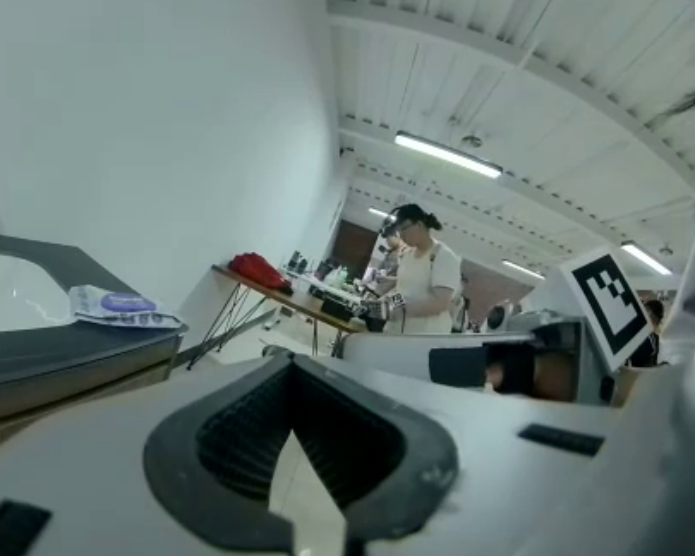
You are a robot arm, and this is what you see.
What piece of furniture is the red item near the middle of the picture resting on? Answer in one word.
Table
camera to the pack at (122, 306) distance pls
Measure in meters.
0.37
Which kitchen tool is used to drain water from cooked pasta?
A colander
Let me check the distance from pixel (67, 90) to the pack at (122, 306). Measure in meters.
0.55
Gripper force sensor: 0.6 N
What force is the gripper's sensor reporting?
0.6 N
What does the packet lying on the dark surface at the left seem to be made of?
It seems to be made of thin, flexible plastic.
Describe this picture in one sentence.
A wide-angle view from a gripper shows a white-walled room with a person in light clothing standing at a cluttered workspace under ceiling lights.
